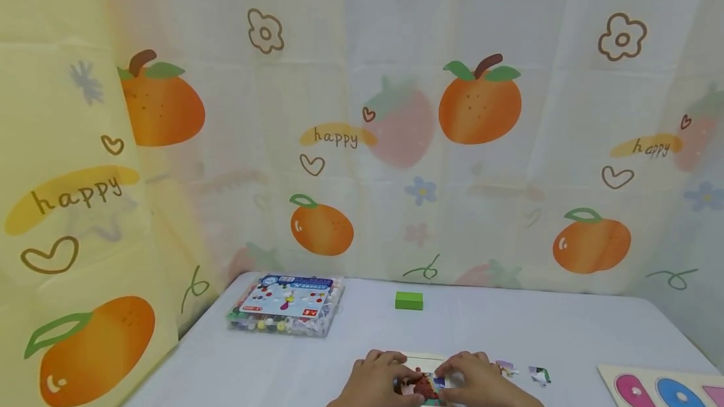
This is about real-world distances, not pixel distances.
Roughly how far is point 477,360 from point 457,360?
0.03 metres

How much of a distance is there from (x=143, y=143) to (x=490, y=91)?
0.64 m

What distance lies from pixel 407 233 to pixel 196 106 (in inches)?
19.60

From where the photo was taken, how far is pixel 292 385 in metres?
0.55

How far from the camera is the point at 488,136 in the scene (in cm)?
58.8

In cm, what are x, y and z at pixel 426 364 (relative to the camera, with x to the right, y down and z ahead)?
(11.7, 32.7, 56.2)

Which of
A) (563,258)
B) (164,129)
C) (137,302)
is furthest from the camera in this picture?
(563,258)

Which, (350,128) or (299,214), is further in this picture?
(299,214)

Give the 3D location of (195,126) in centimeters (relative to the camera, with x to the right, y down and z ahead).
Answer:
(-31.1, -16.0, 62.2)

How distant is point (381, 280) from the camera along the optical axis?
2.591 feet

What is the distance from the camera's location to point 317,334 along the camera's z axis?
63.5cm

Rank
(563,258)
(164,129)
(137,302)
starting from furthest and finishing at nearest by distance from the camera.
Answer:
(563,258), (164,129), (137,302)

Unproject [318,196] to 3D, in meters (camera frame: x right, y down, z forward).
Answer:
(-0.094, -0.017, 0.708)

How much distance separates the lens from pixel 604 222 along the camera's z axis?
62.9 cm

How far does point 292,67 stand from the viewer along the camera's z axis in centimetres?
59.4

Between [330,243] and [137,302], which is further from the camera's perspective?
[330,243]

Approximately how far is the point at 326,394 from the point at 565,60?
75.4 cm

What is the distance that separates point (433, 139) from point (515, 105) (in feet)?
0.53

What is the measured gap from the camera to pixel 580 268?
0.68 m

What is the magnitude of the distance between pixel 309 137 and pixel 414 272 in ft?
1.38

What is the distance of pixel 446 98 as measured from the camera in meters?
0.56

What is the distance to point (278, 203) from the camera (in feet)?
2.49
